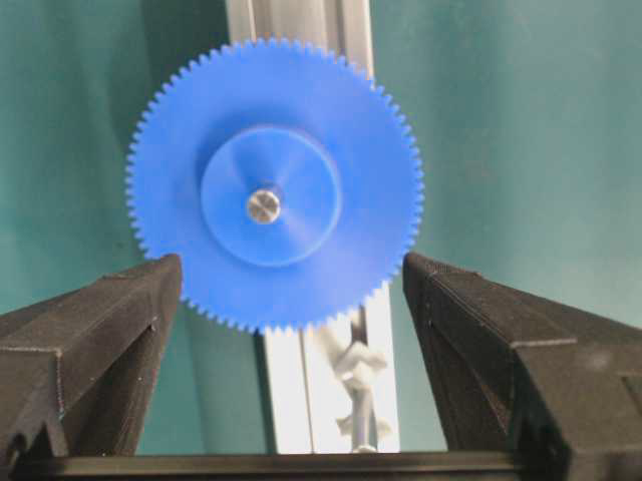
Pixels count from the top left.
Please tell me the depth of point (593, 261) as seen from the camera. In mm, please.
315 mm.
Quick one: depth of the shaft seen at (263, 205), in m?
0.237 m.
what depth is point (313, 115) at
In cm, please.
25.3 cm.
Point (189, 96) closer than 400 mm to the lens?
Yes.
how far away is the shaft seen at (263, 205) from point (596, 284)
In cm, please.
18.3 cm.
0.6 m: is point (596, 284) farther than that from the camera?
No.
